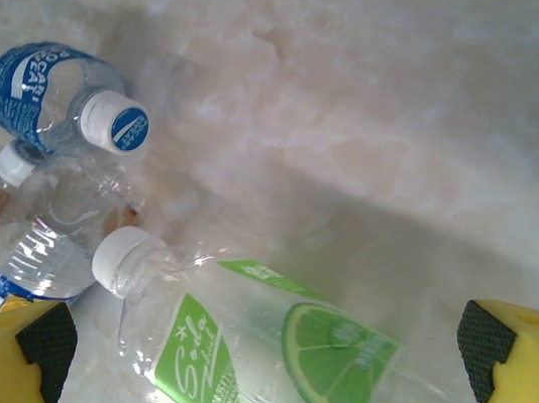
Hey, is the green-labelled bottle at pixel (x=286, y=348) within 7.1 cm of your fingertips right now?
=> yes
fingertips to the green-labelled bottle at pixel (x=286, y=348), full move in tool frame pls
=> right by 0.6 cm, down by 3.5 cm, forward by 2.1 cm
